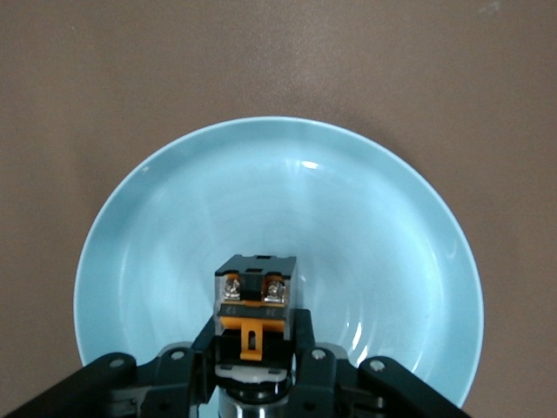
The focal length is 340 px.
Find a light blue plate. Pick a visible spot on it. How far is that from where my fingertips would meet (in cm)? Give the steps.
Where the fingertips would meet: pixel (260, 340), depth ≈ 16.4 cm
Light blue plate: pixel (310, 191), depth ≈ 15.9 cm
Ahead = object depth − fingertip depth = 15.9 − 16.4 = -0.5 cm
Right of the fingertips ≈ 2.4 cm
Down from the fingertips ≈ -7.2 cm
Straight-line distance = √(ahead² + right² + down²) = √((-0.5)² + 2.4² + (-7.2)²) = 7.6 cm
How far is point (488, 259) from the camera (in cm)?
16.4
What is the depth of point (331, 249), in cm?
16.2
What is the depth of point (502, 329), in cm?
16.8
